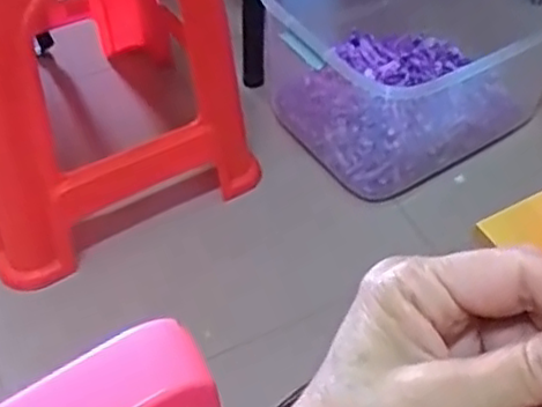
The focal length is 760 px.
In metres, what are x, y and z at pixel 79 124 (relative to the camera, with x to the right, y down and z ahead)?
(-0.348, -0.146, 1.434)

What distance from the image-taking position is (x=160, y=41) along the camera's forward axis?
129.5 cm

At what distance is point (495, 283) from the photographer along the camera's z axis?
235 millimetres

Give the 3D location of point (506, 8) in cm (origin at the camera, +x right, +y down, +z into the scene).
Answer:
(46.2, -38.1, 144.3)

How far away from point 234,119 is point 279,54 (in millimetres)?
199

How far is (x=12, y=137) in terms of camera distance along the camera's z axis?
114.2cm

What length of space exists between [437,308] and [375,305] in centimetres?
2.0

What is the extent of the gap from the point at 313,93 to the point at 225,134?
22.6cm

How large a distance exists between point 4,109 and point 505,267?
0.96 meters

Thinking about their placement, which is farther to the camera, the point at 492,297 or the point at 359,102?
the point at 359,102

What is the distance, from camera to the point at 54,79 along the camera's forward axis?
4.401 ft

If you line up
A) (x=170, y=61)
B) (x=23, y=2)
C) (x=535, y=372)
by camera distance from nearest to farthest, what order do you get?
(x=535, y=372)
(x=23, y=2)
(x=170, y=61)

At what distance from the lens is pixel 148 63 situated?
1.34 metres

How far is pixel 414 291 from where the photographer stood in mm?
239

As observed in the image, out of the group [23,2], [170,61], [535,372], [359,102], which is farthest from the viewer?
[170,61]

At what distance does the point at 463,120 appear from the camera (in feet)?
3.68

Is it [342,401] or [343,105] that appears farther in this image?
[343,105]

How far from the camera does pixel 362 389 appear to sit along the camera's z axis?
0.23m

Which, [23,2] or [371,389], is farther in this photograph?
[23,2]

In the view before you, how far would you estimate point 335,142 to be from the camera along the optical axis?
1132 millimetres

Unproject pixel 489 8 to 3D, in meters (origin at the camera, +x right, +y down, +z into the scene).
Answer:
(0.424, -0.378, 1.432)

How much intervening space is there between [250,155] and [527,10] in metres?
0.72

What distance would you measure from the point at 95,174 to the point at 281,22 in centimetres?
31.9
